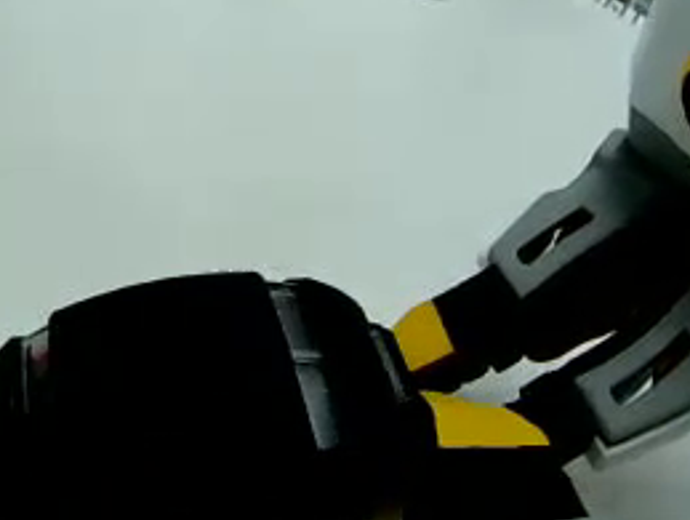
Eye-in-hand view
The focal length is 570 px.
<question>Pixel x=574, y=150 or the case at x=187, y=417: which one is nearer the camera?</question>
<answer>case at x=187, y=417</answer>
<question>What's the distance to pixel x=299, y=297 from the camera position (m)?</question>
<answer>0.097</answer>
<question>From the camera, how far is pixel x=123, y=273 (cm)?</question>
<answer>18.6</answer>
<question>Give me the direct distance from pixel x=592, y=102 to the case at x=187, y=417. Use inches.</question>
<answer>23.7</answer>
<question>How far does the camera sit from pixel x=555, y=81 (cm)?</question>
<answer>54.7</answer>
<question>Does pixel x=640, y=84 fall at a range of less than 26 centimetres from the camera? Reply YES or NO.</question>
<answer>YES</answer>
